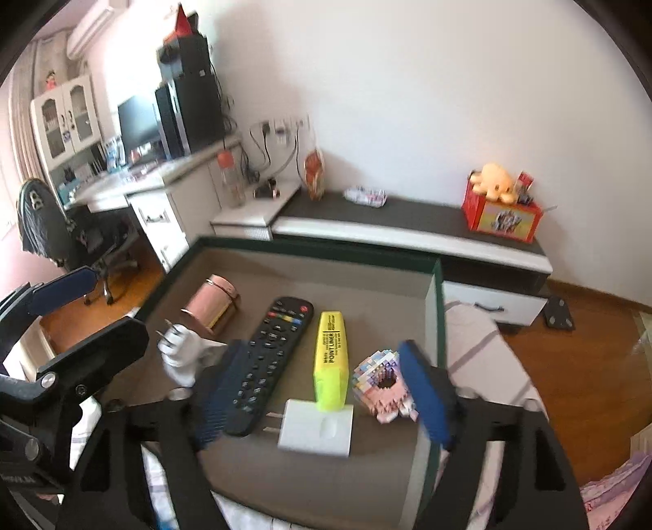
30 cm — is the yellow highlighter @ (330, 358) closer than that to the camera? yes
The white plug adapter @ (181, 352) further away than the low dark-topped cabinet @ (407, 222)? no
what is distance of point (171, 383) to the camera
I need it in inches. 7.8 in
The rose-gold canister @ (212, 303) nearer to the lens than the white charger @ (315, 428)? no
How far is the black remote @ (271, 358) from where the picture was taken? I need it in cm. 20.4 cm
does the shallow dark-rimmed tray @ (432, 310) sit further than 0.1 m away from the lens yes
